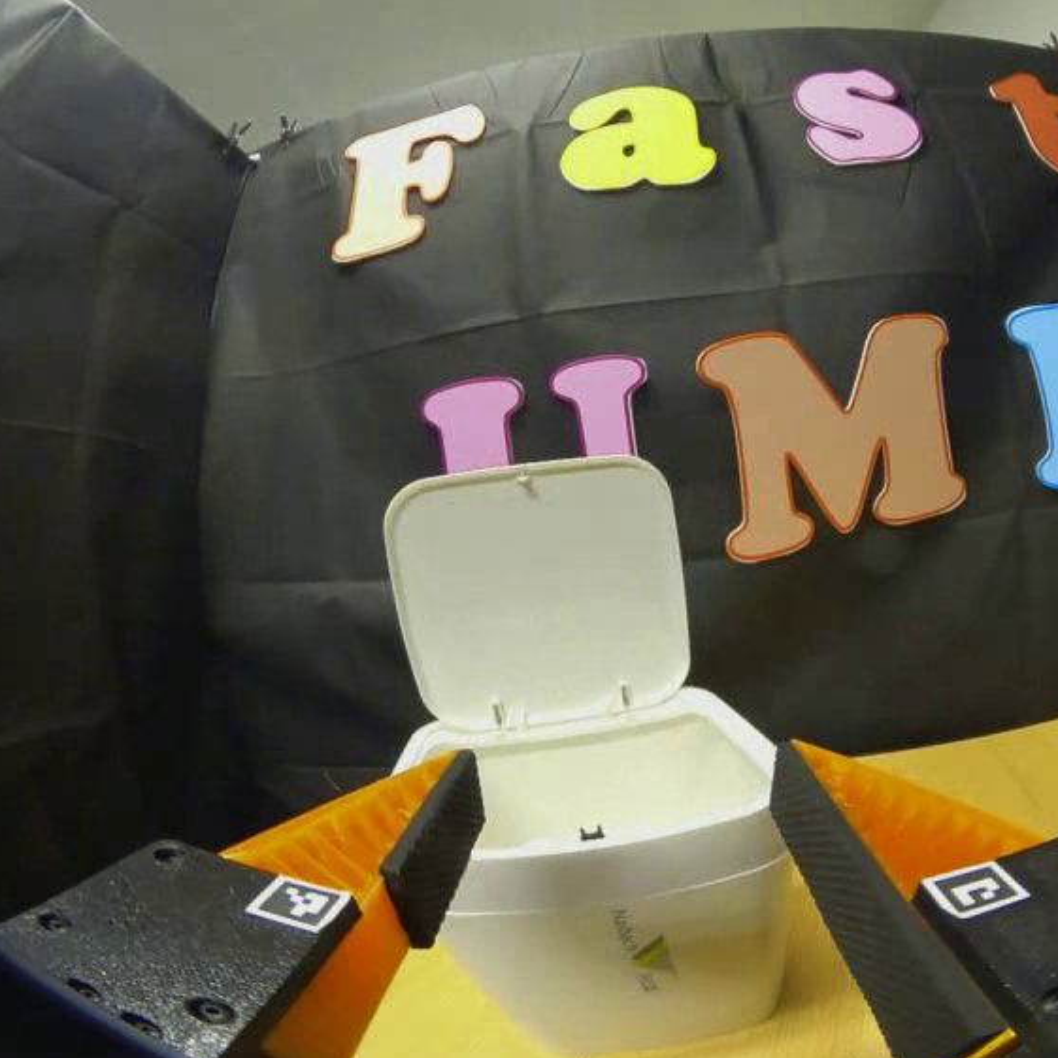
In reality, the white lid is 187 mm wide.
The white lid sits 369 mm from the camera.
